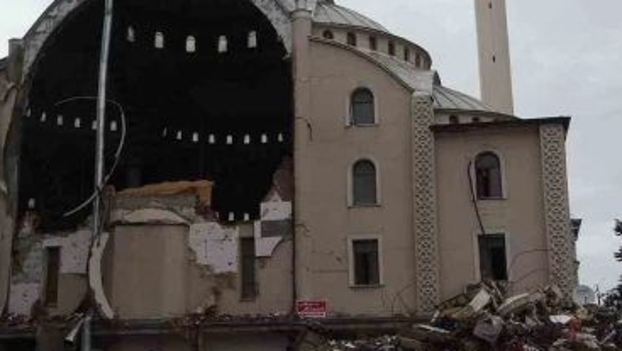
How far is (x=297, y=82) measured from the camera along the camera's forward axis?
982 inches

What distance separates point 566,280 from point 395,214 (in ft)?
13.8

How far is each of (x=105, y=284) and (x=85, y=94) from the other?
7.63 meters

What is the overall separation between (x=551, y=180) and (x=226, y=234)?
8129 mm

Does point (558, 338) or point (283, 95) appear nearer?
point (558, 338)

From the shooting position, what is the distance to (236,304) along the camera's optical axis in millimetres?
24773

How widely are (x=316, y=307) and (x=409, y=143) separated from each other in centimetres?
453

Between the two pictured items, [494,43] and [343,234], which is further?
[494,43]

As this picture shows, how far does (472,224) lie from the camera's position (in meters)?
23.7

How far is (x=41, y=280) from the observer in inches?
1042

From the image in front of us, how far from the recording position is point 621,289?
35.4 meters

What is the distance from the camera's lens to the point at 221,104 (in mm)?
34654

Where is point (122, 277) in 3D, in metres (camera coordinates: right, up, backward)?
(-4.73, -2.55, -25.07)

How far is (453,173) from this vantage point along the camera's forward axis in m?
24.0

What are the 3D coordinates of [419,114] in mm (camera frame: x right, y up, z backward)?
(2642, 1491, -24131)

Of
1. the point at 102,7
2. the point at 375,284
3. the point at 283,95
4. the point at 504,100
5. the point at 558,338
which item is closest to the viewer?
the point at 558,338

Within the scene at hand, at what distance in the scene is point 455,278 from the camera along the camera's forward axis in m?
23.5

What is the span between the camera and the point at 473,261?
23.5m

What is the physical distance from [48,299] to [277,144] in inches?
456

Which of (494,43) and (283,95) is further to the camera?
(494,43)

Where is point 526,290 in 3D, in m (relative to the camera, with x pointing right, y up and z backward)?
(4.91, -2.62, -22.91)

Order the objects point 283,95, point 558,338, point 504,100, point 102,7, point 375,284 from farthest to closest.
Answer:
1. point 504,100
2. point 283,95
3. point 102,7
4. point 375,284
5. point 558,338

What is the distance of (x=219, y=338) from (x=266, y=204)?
3469mm
